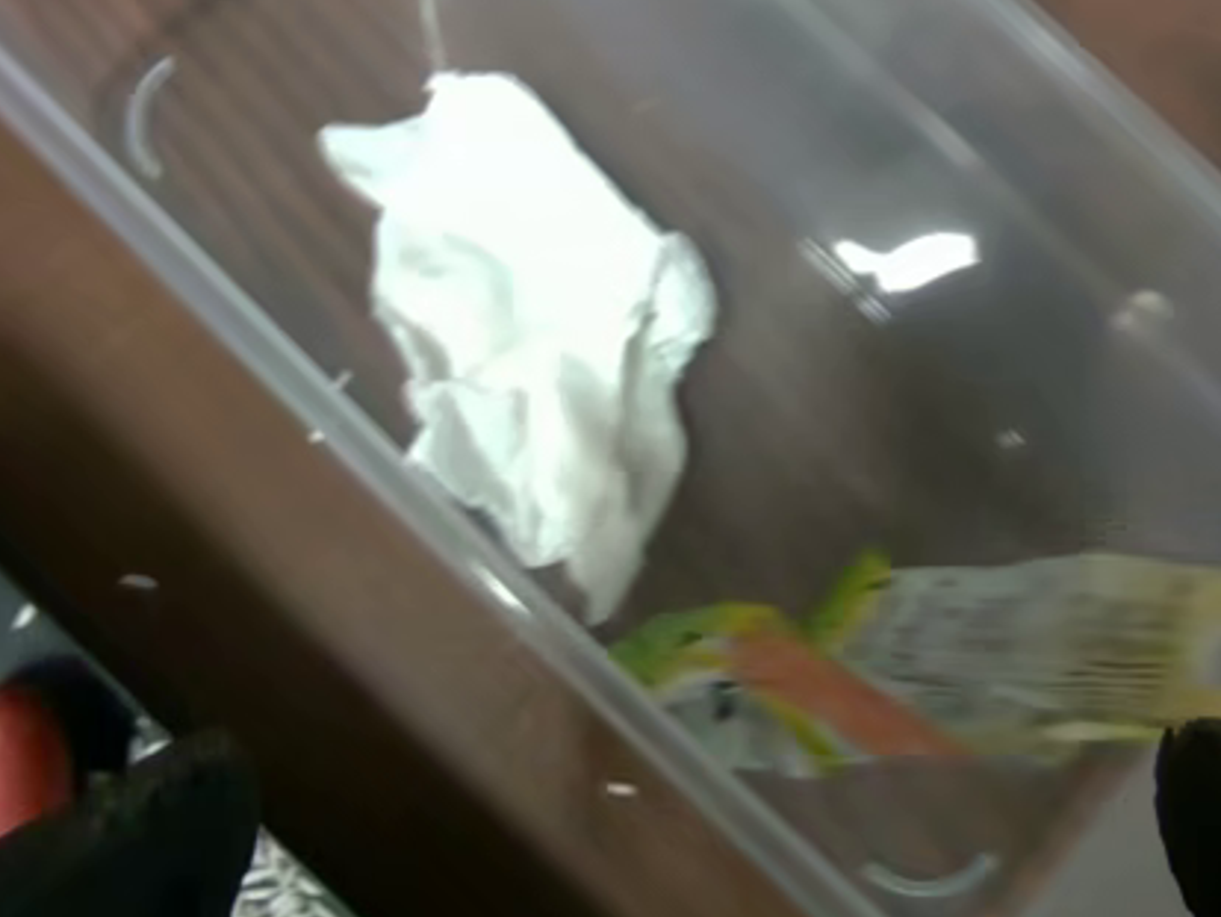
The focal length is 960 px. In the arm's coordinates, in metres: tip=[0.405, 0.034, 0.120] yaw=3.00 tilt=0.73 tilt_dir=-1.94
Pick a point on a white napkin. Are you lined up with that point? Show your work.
White napkin: at (541, 293)
Spot straight below the gripper: (591, 724)
Error right in the picture ≈ -0.017 m
Error up in the picture ≈ 0.097 m
Picture right, in the arm's axes = (cos(yaw), sin(yaw)) = (cos(3.00), sin(3.00)) = (-0.990, 0.141)
Picture up, in the arm's axes = (-sin(yaw), cos(yaw)) = (-0.141, -0.990)
Move = error right · picture right + error up · picture up = -0.017 · (-0.990, 0.141) + 0.097 · (-0.141, -0.990) = (0.003, -0.098) m
New position = tip + move = (0.405, 0.034) + (0.003, -0.098) = (0.408, -0.064) m
Length of the move = √(0.003² + (-0.098)²) = 0.098 m
Lined up (within 0.02 m)? 0.098 ≥ 0.02, so no
